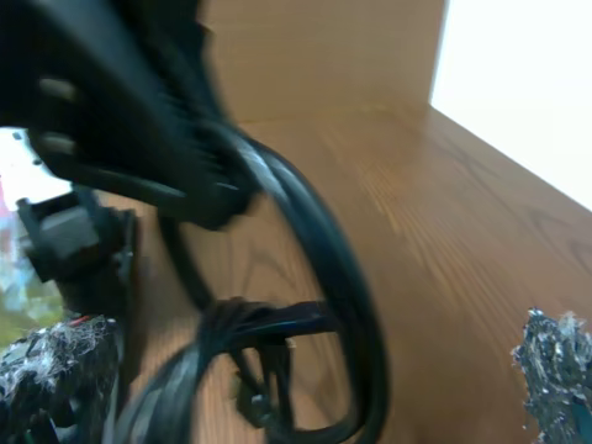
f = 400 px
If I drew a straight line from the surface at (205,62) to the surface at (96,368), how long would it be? 9.6 cm
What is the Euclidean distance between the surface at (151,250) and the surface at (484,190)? 58.4 cm
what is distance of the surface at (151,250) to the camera 60.4 cm
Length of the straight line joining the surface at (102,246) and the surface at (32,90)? 32.5 cm
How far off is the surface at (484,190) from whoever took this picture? 72.3 cm
